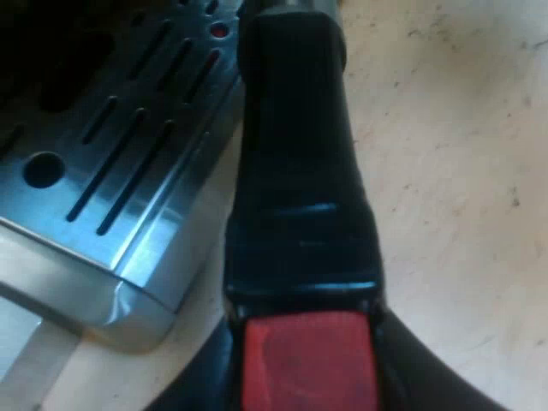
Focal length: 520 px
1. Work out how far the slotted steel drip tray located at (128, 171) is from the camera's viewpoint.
about 24.6 cm
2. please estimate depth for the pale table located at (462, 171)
about 31.6 cm
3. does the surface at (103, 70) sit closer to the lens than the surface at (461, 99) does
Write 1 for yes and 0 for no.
1
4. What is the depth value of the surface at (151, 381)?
about 26.4 cm
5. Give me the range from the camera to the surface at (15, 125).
about 25.3 cm
